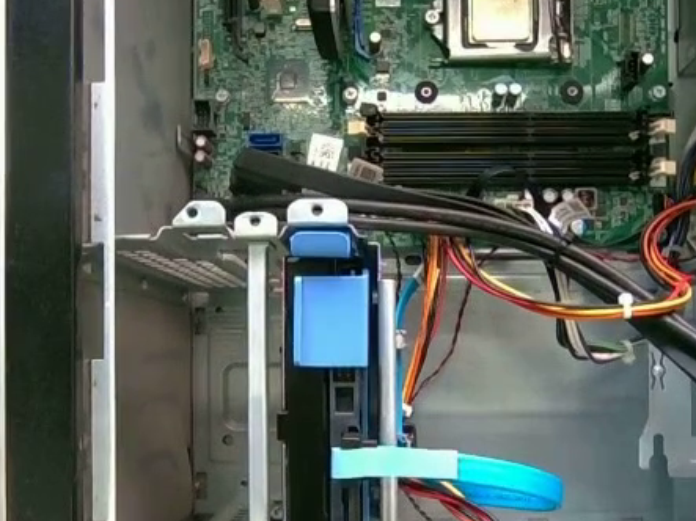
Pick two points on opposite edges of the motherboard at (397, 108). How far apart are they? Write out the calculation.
Actual size: about 24.1 cm
Edge pixels: (195, 108), (670, 108)
Size in the image = 670 - 195 = 475 px
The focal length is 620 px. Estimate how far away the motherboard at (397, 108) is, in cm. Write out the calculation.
Depth = focal length * actual size / size in the image = 620 * 24.1 / 475 = 31.5 cm
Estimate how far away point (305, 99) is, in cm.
31.8
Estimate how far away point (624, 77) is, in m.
0.31
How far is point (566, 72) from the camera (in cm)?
31.7
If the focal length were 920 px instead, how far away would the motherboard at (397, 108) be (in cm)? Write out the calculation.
Depth = focal length * actual size / size in the image = 920 * 24.1 / 475 = 46.7 cm
